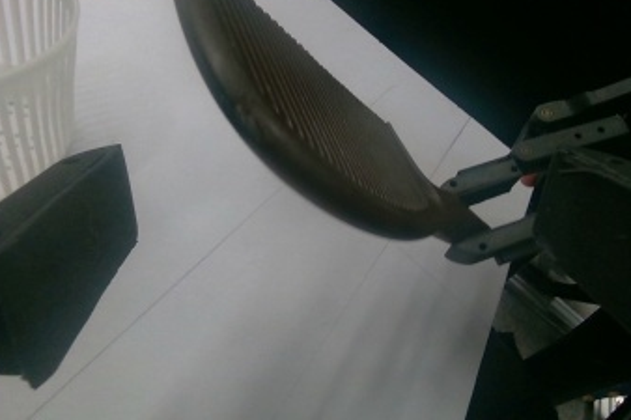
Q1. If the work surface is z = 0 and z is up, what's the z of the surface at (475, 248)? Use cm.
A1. about 13.0 centimetres

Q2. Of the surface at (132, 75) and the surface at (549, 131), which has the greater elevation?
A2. the surface at (549, 131)

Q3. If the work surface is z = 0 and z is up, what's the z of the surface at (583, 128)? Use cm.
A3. about 17.0 centimetres

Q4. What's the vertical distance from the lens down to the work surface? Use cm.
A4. about 23.7 centimetres

